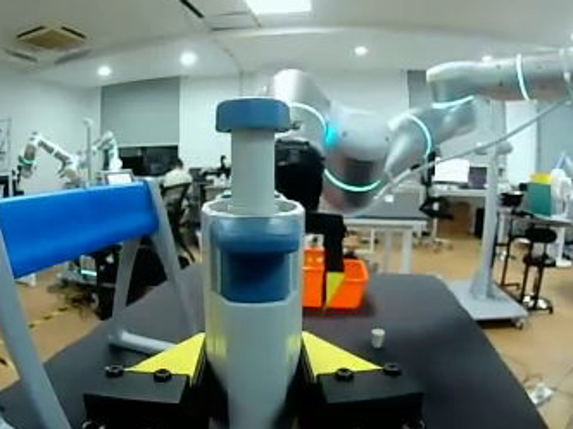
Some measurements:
The spot at x=252, y=71 from the pipette at x=252, y=286, distance in metres? Round it. Answer in a sentence.
The spot at x=252, y=71 and the pipette at x=252, y=286 are 5.9 m apart.
I want the one farther from the camera, the spot at x=142, y=9 or the spot at x=252, y=238. Answer in a sentence.
Comparing the spot at x=252, y=238 and the spot at x=142, y=9, the more distant object is the spot at x=142, y=9.
Find the real distance, not the image one, between the spot at x=99, y=104 and the spot at x=151, y=37. I need it in metres. Round it. Answer in a sentence.
From the spot at x=99, y=104 to the spot at x=151, y=37 it is 2.6 m.
